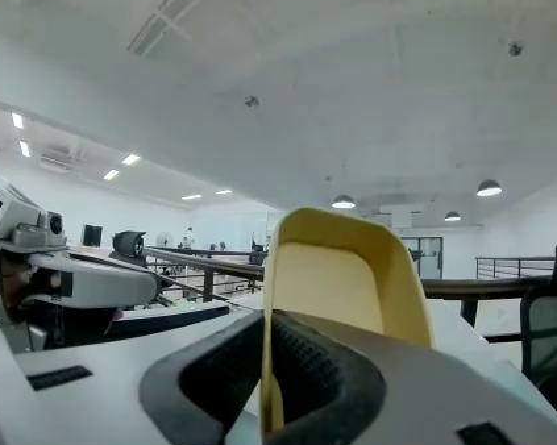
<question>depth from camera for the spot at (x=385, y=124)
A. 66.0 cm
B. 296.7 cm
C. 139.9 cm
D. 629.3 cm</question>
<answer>B</answer>
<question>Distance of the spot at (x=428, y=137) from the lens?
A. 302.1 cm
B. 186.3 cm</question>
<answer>A</answer>
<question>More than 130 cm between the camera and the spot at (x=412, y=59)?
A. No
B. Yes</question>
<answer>B</answer>
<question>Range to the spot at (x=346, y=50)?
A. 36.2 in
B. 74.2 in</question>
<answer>B</answer>
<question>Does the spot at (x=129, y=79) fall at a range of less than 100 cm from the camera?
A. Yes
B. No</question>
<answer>B</answer>
